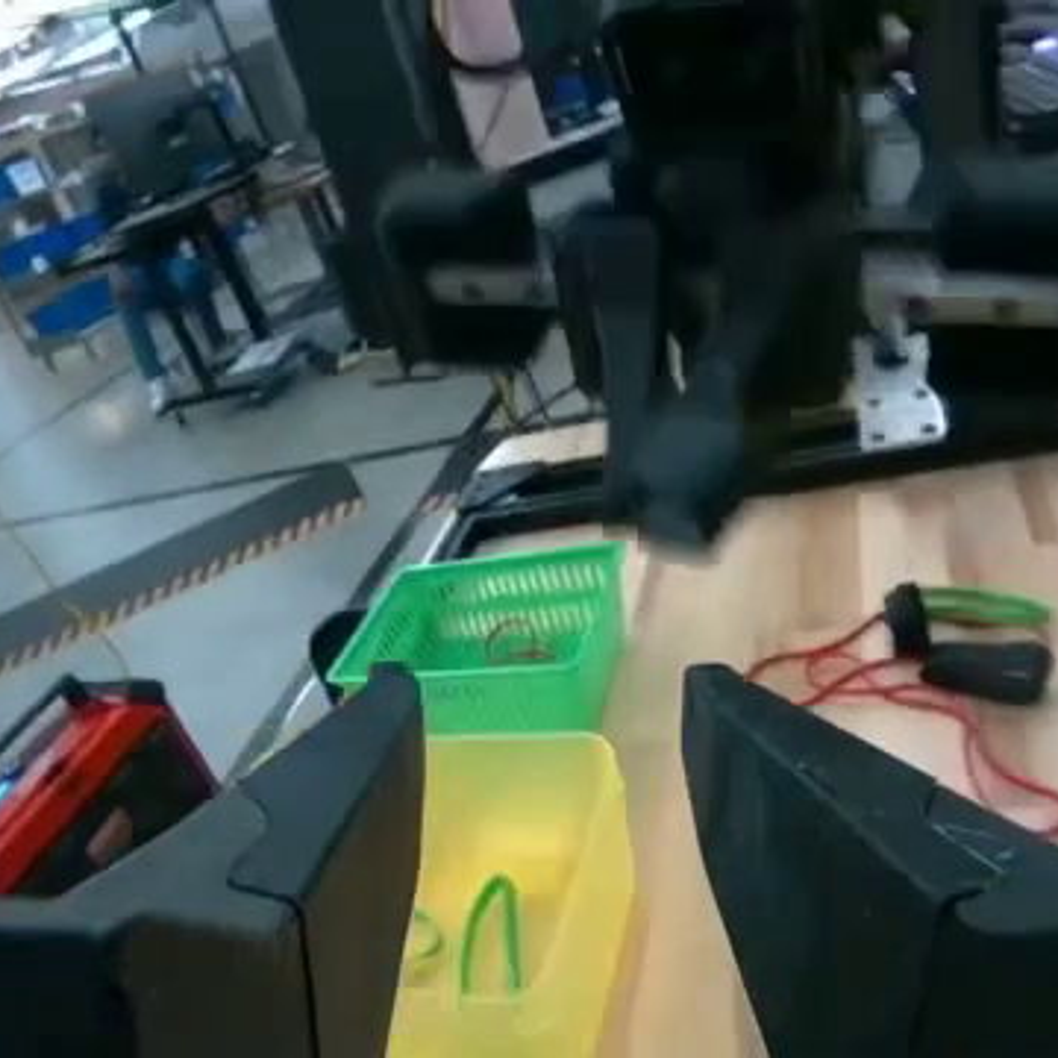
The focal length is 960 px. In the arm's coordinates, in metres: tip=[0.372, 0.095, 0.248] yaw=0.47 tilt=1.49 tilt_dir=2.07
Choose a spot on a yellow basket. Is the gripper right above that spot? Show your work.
Yellow basket: at (524, 809)
Going straight down, the gripper lands: below the picture
Offset right in the picture ≈ -0.064 m
Offset up in the picture ≈ 0.254 m
Picture right, in the arm's axes = (cos(yaw), sin(yaw)) = (cos(0.47), sin(0.47)) = (0.892, 0.453)
Picture up, in the arm's axes = (-sin(yaw), cos(yaw)) = (-0.453, 0.892)
Move = offset right * picture right + offset up * picture up = -0.064 * (0.892, 0.453) + 0.254 * (-0.453, 0.892) = (-0.172, 0.198) m
Goal = tip + move = (0.372, 0.095) + (-0.172, 0.198) = (0.200, 0.293) m
Distance to move = sqrt((-0.172)^2 + 0.198^2) = 0.262 m
Lined up (within 0.02 m)? 0.262 >= 0.02, so no
